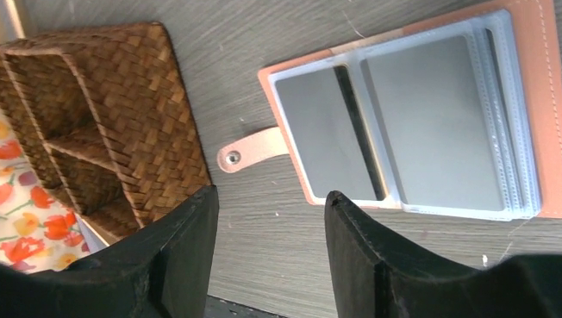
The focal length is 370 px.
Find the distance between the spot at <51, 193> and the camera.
~46.5 cm
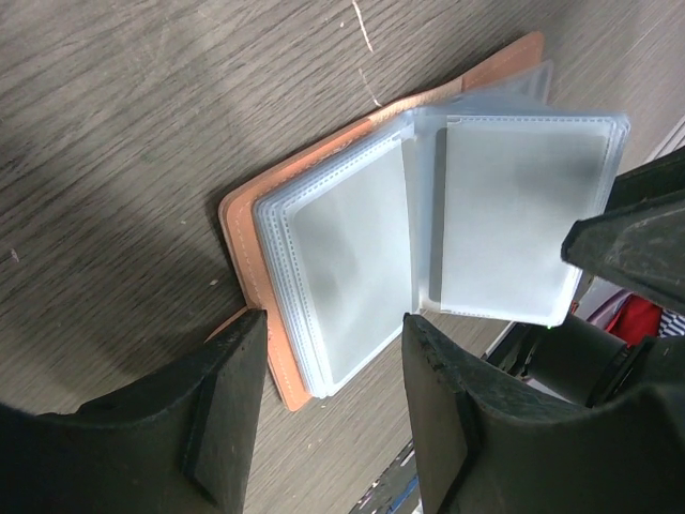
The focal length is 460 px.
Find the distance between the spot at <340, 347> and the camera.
~17.5 cm
